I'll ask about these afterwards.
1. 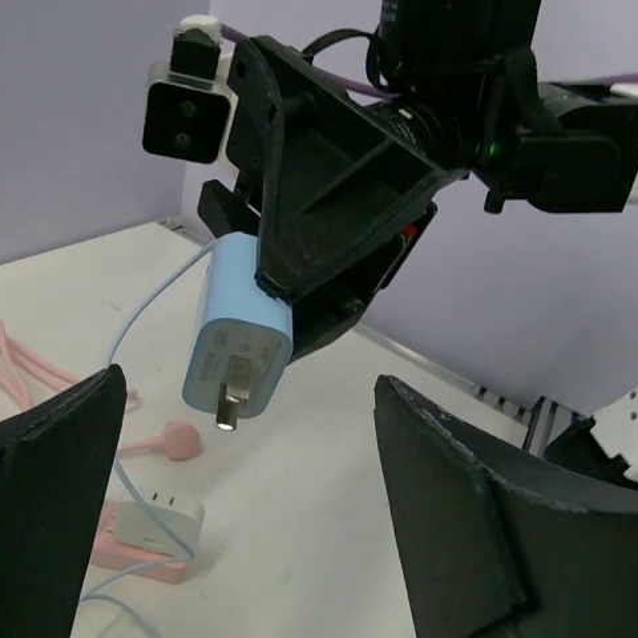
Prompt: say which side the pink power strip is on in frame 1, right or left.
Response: left

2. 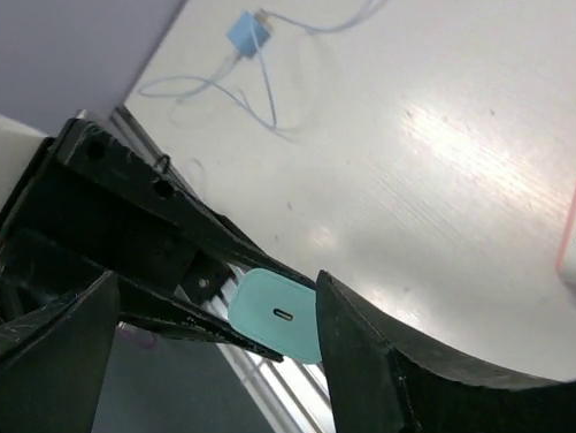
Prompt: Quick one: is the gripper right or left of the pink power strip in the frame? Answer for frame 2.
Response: left

